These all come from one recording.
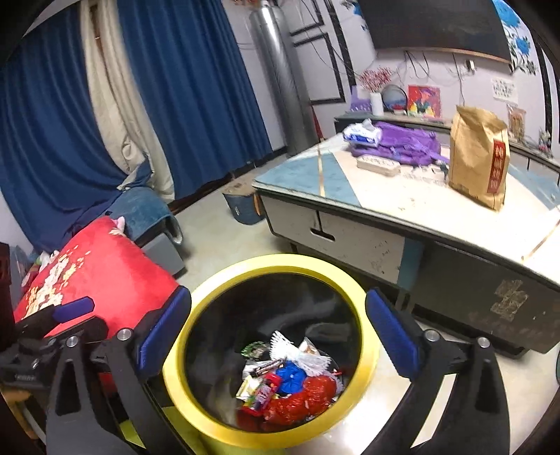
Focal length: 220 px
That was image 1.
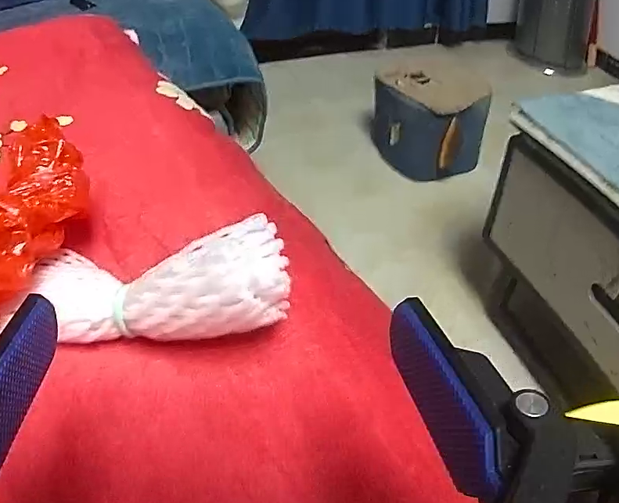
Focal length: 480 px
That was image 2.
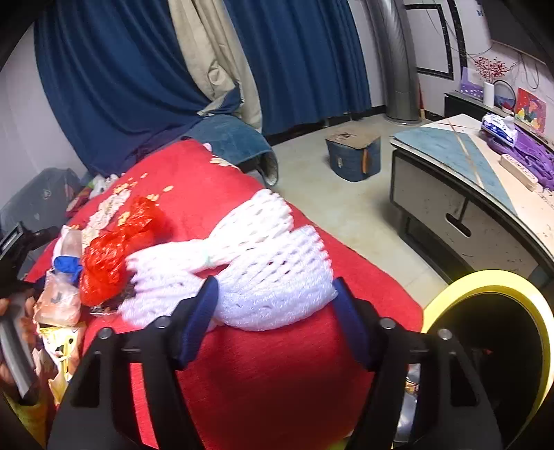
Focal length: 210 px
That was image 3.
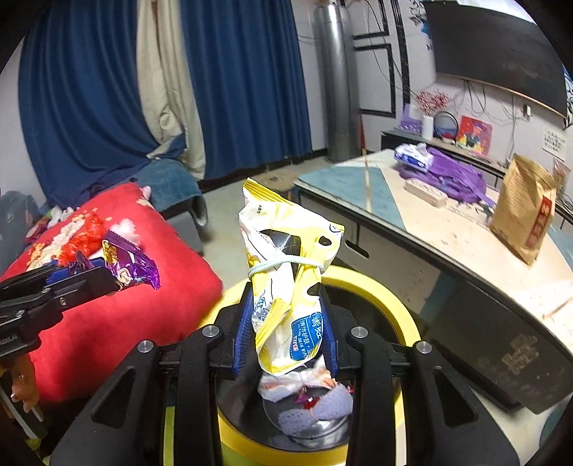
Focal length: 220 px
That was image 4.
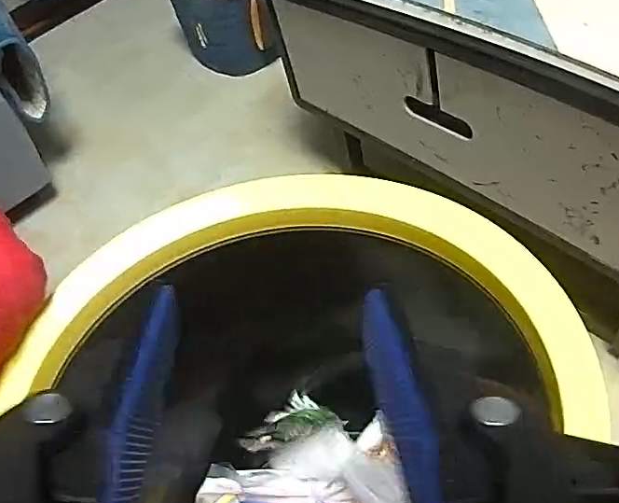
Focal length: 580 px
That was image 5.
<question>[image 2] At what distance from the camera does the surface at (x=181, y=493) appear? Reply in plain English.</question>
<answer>Looks like 15.1 centimetres.</answer>
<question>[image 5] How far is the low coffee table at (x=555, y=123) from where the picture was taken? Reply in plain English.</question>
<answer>The depth is 52.0 centimetres.</answer>
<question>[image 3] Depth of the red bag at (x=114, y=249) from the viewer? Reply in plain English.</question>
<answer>Around 13.8 centimetres.</answer>
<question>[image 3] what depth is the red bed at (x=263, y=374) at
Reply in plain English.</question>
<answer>10.1 centimetres from the camera.</answer>
